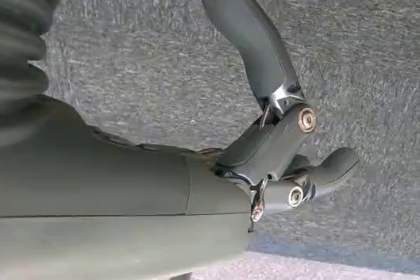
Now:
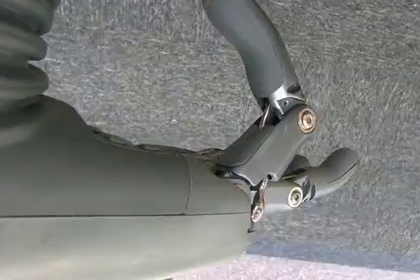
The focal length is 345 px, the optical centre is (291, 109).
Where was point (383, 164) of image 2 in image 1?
[402, 166]
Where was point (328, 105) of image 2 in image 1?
[345, 106]
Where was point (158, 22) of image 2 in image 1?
[176, 25]
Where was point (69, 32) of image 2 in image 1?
[93, 35]
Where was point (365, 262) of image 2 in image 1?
[384, 265]
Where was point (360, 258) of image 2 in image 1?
[379, 260]
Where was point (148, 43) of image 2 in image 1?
[167, 45]
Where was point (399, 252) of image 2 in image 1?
out of view
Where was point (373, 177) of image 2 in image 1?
[392, 179]
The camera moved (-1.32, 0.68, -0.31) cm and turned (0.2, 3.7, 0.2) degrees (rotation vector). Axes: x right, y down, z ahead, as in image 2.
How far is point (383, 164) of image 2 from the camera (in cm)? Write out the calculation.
Same point in image 1: (402, 166)
Lens distortion: small
Corrected for the turn = (402, 166) rotated by (-0.2, -3.7, -0.2) degrees = (378, 166)
Disparity in x = 378 - 383 = -5 px, too small to triangulate
Estimated depth ≈ 104.4 cm
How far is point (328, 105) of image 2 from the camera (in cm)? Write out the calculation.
Same point in image 1: (345, 106)
Lens distortion: small
Corrected for the turn = (345, 106) rotated by (-0.2, -3.7, -0.2) degrees = (322, 107)
Disparity in x = 322 - 328 = -6 px, too small to triangulate
Estimated depth ≈ 91.9 cm
